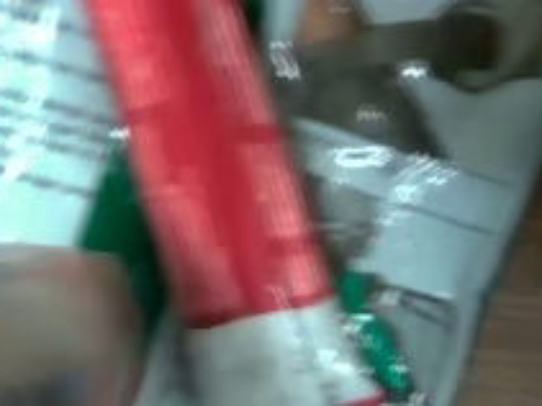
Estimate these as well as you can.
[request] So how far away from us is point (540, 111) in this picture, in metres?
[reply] Point (540, 111) sits 0.164 metres from the camera.
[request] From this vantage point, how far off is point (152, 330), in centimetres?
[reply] Relative to the camera, point (152, 330) sits at a depth of 15.8 centimetres.
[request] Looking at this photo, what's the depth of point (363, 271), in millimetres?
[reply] From the lens, point (363, 271) is about 159 millimetres away.
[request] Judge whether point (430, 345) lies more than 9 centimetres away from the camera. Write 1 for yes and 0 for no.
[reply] 1
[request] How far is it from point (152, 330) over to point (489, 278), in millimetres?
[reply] Measured point to point, point (152, 330) and point (489, 278) are 66 millimetres apart.
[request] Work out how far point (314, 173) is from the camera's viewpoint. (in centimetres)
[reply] Point (314, 173) has a depth from the camera of 15.4 centimetres.
